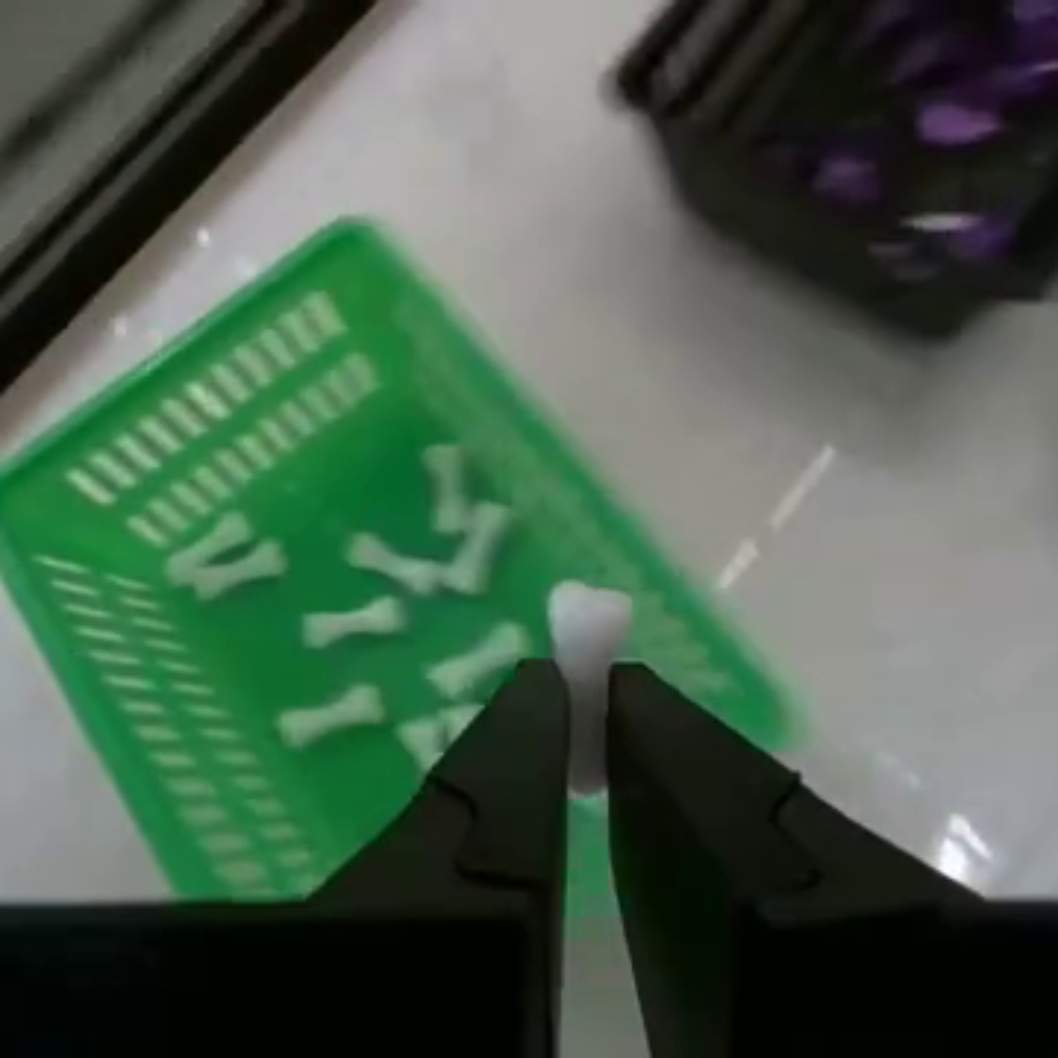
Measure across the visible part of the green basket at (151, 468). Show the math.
Real size ≈ 11.2 cm
Opposite edges: (124, 797), (581, 466)
Apparent size = √((581 - 124)² + (797 - 466)²) = 564 px
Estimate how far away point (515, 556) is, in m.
0.246
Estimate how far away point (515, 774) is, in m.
0.076
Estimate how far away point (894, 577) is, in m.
0.233
